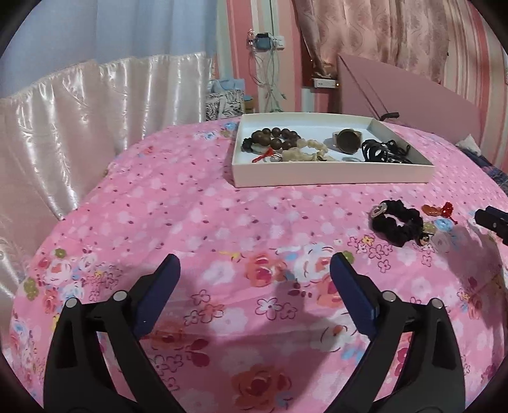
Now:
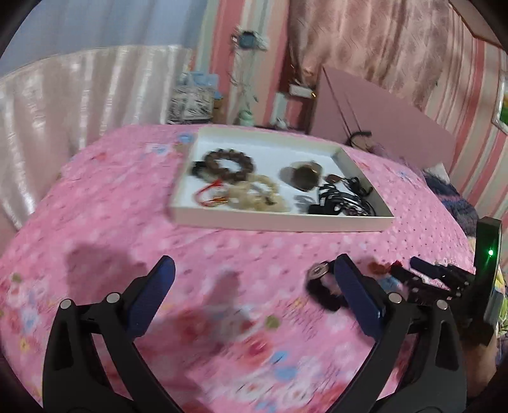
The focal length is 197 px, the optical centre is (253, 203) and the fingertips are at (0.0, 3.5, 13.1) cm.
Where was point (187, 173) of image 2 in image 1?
[239, 149]
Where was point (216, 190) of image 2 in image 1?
[269, 158]
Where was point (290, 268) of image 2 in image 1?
[353, 211]
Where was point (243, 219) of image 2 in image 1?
[301, 172]
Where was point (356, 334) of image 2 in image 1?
[428, 267]
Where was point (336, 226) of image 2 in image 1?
[385, 175]
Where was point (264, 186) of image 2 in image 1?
[313, 150]
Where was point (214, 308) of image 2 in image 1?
[287, 250]
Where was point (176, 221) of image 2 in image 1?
[235, 184]
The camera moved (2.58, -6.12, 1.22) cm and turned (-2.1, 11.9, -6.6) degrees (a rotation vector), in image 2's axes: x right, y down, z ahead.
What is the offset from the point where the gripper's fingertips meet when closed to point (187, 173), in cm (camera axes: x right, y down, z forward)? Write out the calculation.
Match in image 1: (239, 149)
Lens distortion: small
Without the rotation = (239, 149) rotated by (2.1, -11.9, 6.6) degrees = (203, 135)
Disparity in y = 135 - 173 = -38 px
Pixels from centre = 135 - 203 = -68 px
Depth = (focal length · move down - pixels from centre · move ahead) / disparity = (197 · (-6.12) - (-68) · 1.22) / (-38) = (-1205.64 - (-82.96)) / (-38) = -1122.68 / (-38) = 29.5 cm
Right of the camera ≈ -10.4 cm
Down from the camera ≈ -4.7 cm
Offset = (right, down, depth) - fingertips = (-10.4, -4.7, 29.5) - (0.0, 3.5, 13.1) = (-10.4, -8.2, 16.4) cm
Would closing now pinch that exact spot? no
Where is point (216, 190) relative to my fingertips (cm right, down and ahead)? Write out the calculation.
Match in image 1: (269, 158)
Lens distortion: small
Without the rotation = (269, 158) rotated by (2.1, -11.9, 6.6) degrees = (234, 150)
Disparity in y = 150 - 190 = -40 px
Pixels from centre = 150 - 203 = -53 px
Depth = (focal length · move down - pixels from centre · move ahead) / disparity = (197 · (-6.12) - (-53) · 1.22) / (-40) = (-1205.64 - (-64.66)) / (-40) = -1140.98 / (-40) = 28.5 cm
Right of the camera ≈ -5.5 cm
Down from the camera ≈ -1.9 cm
Offset = (right, down, depth) - fingertips = (-5.5, -1.9, 28.5) - (0.0, 3.5, 13.1) = (-5.5, -5.4, 15.4) cm
Would closing now pinch that exact spot? no
